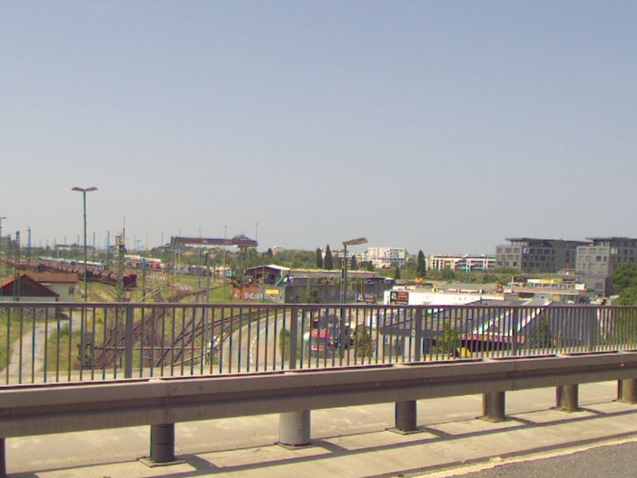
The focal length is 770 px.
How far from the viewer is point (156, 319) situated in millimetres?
8767

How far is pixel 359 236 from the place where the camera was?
2510 centimetres

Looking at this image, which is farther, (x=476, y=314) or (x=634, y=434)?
(x=476, y=314)

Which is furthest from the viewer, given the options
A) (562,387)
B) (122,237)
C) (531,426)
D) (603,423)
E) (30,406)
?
(122,237)

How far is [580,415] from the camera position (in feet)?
28.1

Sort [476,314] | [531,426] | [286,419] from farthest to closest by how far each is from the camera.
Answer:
[476,314] > [531,426] > [286,419]

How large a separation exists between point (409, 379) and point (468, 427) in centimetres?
97

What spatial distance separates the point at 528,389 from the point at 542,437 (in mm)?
2448

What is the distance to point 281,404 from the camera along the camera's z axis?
6.22 metres

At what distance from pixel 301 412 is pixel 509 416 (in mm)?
2741

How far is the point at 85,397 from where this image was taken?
5.18 metres

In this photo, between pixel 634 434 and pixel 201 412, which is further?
pixel 634 434

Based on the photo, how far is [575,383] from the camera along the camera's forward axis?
10.8 metres

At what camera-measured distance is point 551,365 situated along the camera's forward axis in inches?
339

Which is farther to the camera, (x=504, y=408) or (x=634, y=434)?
(x=504, y=408)

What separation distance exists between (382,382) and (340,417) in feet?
2.92

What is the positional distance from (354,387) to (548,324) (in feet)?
26.8

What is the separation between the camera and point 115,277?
2316 inches

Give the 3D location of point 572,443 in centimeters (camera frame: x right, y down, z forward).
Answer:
(237, 186, 751)

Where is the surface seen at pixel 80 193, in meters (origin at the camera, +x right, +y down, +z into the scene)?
(-10.37, -1.92, 32.61)

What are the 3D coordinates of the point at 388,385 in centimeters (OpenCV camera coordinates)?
(61, 125, 691)

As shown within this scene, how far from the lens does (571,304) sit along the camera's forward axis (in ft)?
47.5

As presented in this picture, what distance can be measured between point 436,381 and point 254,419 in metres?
1.75
